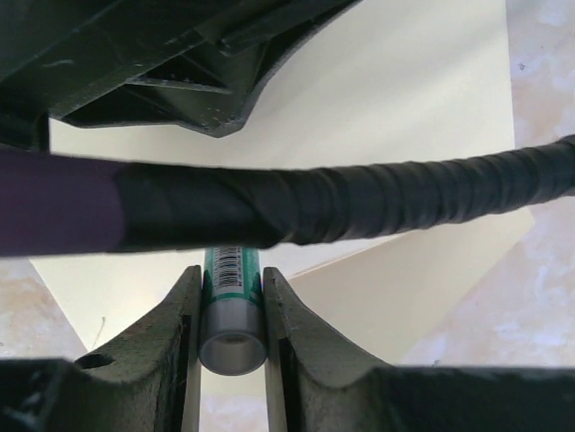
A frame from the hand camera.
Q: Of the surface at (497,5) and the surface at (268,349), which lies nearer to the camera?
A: the surface at (268,349)
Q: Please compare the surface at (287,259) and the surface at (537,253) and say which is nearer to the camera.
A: the surface at (287,259)
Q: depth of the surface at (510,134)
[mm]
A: ~208 millimeters
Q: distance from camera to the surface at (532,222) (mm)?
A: ~230 millimeters
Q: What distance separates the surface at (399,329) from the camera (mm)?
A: ~236 millimeters
